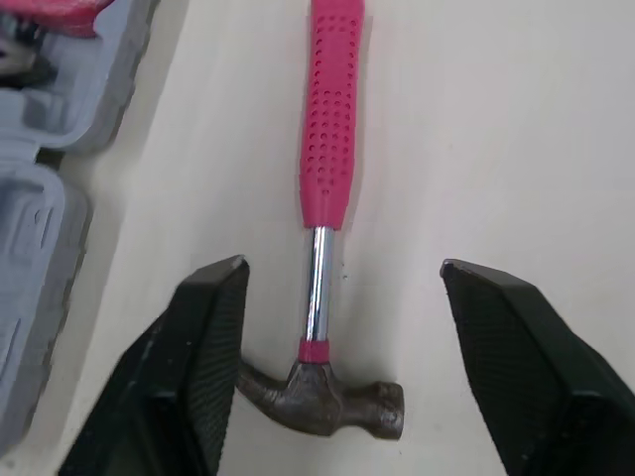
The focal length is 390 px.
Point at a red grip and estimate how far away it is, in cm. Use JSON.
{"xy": [327, 161], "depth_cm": 15.6}
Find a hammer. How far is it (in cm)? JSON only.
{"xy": [312, 404], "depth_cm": 14.5}
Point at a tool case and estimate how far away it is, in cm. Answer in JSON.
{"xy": [71, 114], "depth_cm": 16.9}
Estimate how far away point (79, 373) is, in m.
0.16
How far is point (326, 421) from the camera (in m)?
0.14
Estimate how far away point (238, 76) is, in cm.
17.6
